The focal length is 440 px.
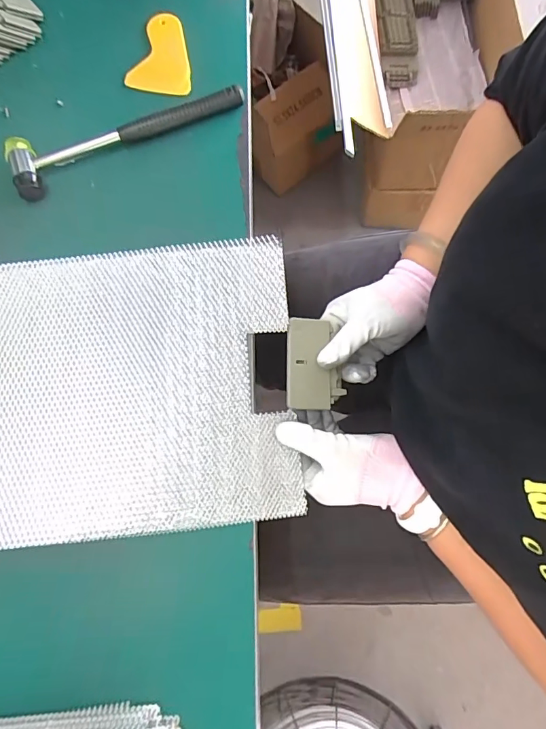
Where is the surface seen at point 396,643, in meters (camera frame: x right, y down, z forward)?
(0.288, 0.639, 1.035)

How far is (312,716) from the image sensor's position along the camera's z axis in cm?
86.0

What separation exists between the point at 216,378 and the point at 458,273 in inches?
8.77

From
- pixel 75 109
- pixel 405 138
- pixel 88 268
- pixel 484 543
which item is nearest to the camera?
pixel 484 543

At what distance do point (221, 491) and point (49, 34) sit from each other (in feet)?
1.729

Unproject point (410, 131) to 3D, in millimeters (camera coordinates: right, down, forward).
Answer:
(259, -439, 790)

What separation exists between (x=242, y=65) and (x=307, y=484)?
1.966 feet

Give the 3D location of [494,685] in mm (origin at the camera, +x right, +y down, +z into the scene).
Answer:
(505, 729, 1013)

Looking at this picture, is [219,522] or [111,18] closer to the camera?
[219,522]

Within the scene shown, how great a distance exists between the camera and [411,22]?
0.917 metres

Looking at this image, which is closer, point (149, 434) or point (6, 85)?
point (149, 434)

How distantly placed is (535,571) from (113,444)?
328mm

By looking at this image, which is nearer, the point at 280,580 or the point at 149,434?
the point at 149,434

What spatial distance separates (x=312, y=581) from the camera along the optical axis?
476mm

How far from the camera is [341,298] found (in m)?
0.439

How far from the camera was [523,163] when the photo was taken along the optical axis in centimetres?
25.4

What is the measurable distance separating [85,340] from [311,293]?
0.929 ft

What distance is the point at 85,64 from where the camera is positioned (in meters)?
0.482

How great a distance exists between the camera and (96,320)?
0.416m

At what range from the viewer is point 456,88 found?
36.11 inches

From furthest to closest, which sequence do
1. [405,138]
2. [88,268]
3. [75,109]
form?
1. [405,138]
2. [75,109]
3. [88,268]

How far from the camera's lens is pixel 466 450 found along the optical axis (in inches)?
10.91

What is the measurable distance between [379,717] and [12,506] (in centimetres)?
83.7
